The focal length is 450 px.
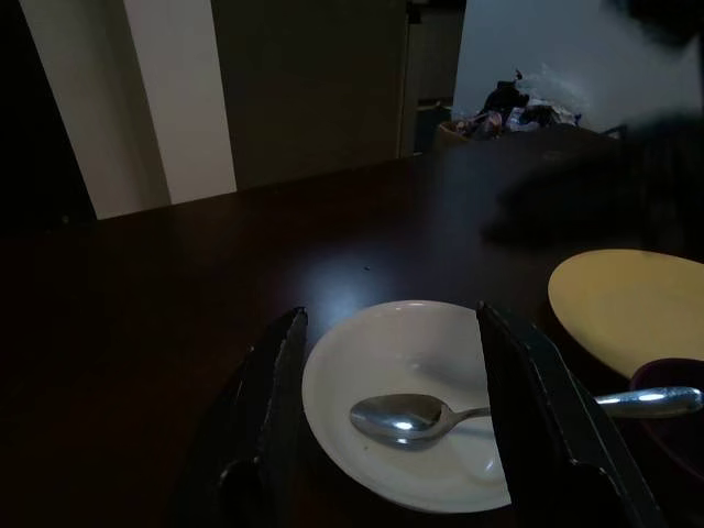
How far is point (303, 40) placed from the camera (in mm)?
850

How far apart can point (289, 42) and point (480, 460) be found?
0.804 m

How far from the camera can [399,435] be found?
27.4 cm

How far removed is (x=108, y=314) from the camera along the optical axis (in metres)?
0.382

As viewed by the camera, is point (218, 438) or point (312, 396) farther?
point (312, 396)

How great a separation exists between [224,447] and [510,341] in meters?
0.055

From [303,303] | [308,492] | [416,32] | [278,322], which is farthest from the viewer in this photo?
[416,32]

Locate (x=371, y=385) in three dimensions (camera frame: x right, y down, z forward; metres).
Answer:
(0.010, 0.081, 0.295)

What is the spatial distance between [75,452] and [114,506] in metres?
0.050

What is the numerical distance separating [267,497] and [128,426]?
0.263 m

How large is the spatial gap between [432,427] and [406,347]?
5.8 centimetres

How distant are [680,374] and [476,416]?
0.401 feet

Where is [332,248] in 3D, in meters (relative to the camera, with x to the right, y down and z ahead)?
(-0.026, -0.016, 0.488)

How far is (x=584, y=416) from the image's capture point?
70 mm

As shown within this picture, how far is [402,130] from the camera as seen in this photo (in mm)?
1081

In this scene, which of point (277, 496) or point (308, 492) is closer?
point (277, 496)

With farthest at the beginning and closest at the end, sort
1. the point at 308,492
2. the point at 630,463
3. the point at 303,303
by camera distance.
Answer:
the point at 303,303
the point at 308,492
the point at 630,463

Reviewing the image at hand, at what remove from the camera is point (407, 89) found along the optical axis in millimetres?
1037

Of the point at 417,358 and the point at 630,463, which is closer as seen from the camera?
the point at 630,463

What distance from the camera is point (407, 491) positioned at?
238 mm

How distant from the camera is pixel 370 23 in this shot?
2.994ft

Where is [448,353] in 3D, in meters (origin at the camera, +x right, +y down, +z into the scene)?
(0.064, 0.063, 0.311)

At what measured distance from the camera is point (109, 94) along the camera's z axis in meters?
1.013
